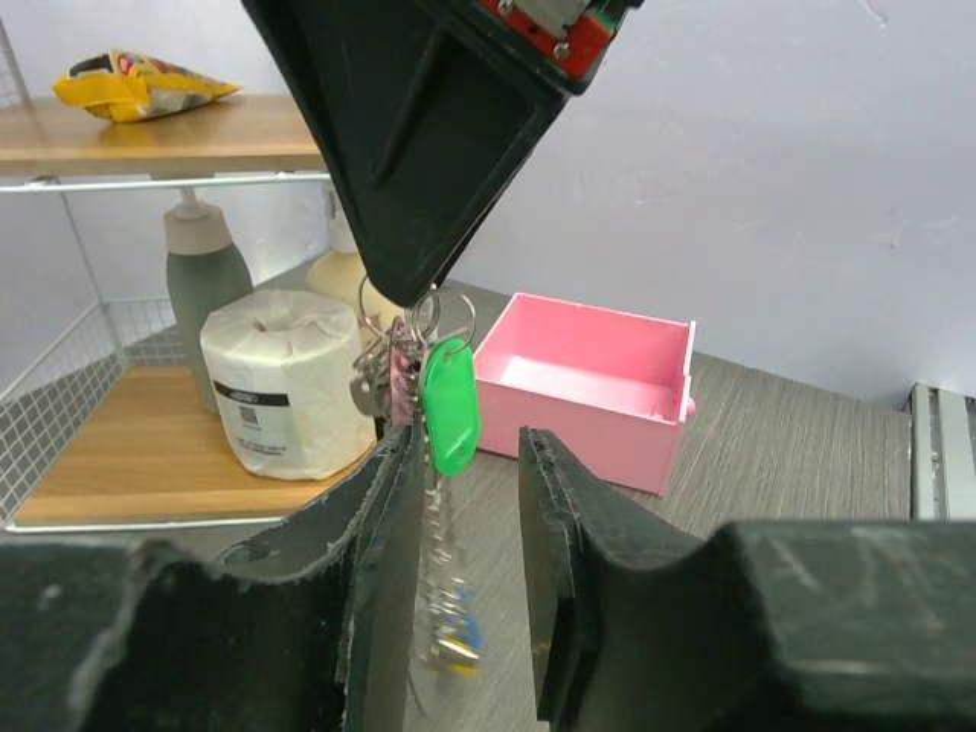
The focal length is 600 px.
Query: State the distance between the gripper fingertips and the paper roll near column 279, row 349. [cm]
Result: 27.3 centimeters
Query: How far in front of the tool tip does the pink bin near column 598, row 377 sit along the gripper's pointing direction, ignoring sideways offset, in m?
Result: 0.281 meters
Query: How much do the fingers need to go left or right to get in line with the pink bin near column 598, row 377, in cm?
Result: 11.1 centimeters right
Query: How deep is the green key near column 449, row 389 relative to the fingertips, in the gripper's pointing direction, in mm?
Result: 15 millimeters
